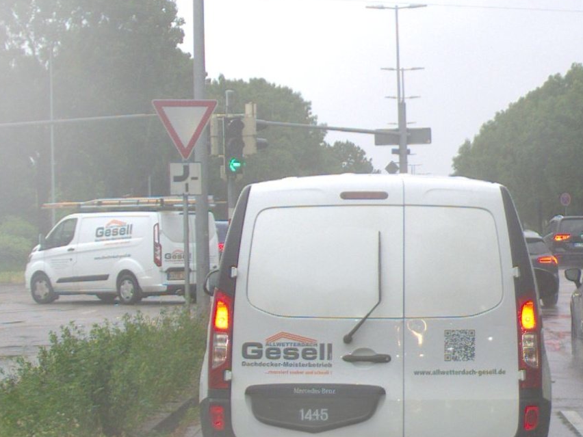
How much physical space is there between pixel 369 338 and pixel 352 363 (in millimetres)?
156

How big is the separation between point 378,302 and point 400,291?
119 millimetres

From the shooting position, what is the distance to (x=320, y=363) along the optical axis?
11.0m

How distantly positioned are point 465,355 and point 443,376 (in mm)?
141

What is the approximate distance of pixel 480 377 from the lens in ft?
36.2

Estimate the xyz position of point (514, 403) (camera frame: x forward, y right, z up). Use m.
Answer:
(11.03, 1.05, -0.87)

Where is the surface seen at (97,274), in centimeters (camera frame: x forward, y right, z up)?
(4993, -410, -118)

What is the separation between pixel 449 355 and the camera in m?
11.0

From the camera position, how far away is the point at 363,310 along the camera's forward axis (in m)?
11.0

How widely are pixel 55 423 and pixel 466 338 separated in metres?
2.84

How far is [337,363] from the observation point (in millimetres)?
11051

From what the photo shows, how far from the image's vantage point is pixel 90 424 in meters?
13.2

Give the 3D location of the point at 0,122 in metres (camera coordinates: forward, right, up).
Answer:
(77.52, -9.54, 3.14)

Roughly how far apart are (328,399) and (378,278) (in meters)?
0.62

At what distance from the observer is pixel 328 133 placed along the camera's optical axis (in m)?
11.0

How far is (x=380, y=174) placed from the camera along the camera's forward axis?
1117 cm

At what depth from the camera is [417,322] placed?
435 inches

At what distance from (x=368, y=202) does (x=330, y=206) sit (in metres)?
0.18
